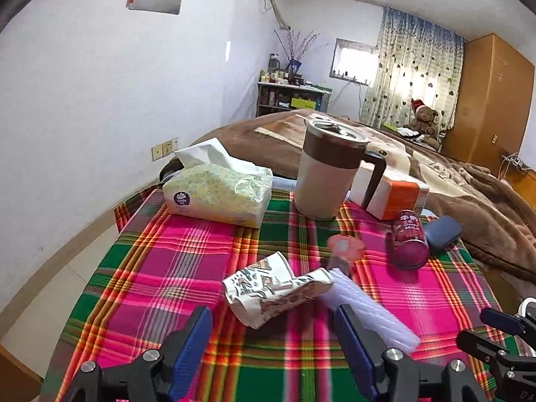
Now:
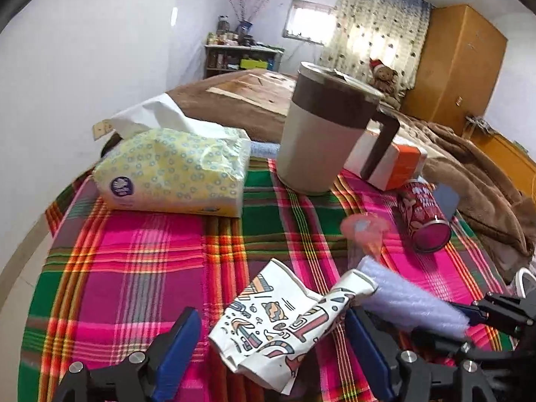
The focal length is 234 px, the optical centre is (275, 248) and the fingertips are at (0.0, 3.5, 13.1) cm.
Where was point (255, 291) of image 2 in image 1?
[259, 267]
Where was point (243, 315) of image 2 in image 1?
[247, 278]
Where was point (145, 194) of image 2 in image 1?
[197, 205]
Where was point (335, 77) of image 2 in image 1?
[330, 132]
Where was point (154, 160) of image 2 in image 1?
[205, 184]
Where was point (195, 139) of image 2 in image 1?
[232, 173]
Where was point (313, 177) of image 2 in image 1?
[318, 205]
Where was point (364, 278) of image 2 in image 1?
[325, 273]
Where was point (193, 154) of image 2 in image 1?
[231, 183]
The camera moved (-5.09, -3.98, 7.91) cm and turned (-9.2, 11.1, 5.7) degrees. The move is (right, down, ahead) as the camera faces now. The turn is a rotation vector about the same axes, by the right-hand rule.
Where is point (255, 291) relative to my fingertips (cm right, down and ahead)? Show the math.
Match in image 1: (259, 267)
Lens distortion: small
Without the rotation = (259, 267) rotated by (9.2, -11.1, -5.7) degrees = (212, 233)
Disparity in y = 233 - 291 = -58 px
Pixels from centre = 233 - 248 = -15 px
Depth = (focal length · move down - pixels from centre · move ahead) / disparity = (234 · (-3.98) - (-15) · 7.91) / (-58) = (-931.32 - (-118.65)) / (-58) = -812.67 / (-58) = 14.0 cm
Right of the camera = (x - centre x) · depth / focal length = (255 - 275) · 14.0 / 234 = -1.2 cm
Down from the camera = (y - centre y) · depth / focal length = (291 - 248) · 14.0 / 234 = 2.6 cm
From the fingertips = (right, down, depth) - fingertips = (-1.2, 2.6, 14.0) - (0.0, 3.5, 13.1) = (-1.2, -0.9, 0.9) cm
Would closing now pinch that exact spot? maybe
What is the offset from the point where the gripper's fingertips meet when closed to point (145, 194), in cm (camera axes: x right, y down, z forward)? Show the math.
Match in image 1: (197, 205)
Lens distortion: too large to triangulate
Depth ≈ 16.6 cm
Right of the camera ≈ -10.5 cm
Down from the camera ≈ -4.4 cm
From the fingertips = (right, down, depth) - fingertips = (-10.5, -4.4, 16.6) - (0.0, 3.5, 13.1) = (-10.5, -7.9, 3.5) cm
Would closing now pinch that exact spot? no
